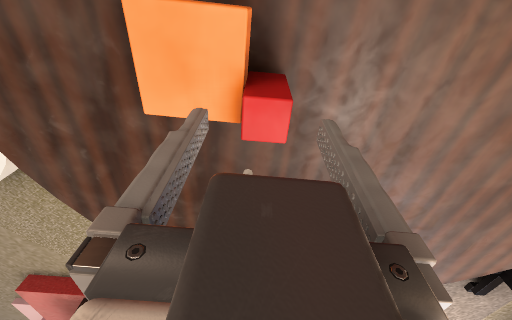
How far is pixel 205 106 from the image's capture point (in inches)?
7.90

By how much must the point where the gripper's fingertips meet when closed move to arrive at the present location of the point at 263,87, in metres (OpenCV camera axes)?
(0.001, -0.036, 0.028)

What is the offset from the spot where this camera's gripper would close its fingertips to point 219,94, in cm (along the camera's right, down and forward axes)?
(-3.7, -3.0, 2.8)

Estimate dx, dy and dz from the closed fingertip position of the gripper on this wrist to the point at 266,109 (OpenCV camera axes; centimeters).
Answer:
(0.3, -1.4, 1.3)

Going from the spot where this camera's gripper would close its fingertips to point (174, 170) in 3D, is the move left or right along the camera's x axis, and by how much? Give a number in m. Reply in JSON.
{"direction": "left", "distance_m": 0.042}

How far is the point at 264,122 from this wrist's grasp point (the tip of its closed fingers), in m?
0.02

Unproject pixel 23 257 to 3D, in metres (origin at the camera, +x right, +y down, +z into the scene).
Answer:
(-1.363, 0.572, 1.321)

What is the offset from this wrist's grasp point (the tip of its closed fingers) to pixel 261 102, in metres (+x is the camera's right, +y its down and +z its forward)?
(-0.001, -0.019, 0.010)

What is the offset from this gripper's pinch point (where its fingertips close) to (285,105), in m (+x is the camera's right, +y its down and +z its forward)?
(0.018, -0.016, 0.011)

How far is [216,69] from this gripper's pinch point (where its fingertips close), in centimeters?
6.2

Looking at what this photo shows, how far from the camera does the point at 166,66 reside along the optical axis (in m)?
0.18

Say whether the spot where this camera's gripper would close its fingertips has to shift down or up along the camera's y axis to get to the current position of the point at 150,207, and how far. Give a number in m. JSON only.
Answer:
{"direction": "down", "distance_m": 0.044}

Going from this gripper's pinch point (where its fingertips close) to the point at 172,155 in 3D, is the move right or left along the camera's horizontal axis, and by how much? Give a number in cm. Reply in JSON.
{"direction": "left", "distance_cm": 4.6}

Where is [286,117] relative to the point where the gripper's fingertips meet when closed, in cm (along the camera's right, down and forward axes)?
(1.9, -0.8, 1.6)

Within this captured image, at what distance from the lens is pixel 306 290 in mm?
31

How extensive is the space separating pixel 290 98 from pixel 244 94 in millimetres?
36

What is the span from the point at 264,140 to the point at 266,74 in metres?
0.08

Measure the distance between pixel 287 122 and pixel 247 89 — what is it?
0.141ft

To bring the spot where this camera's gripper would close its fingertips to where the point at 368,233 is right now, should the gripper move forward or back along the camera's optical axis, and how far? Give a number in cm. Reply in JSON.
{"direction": "back", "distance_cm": 8.0}

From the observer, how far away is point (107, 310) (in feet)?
0.15
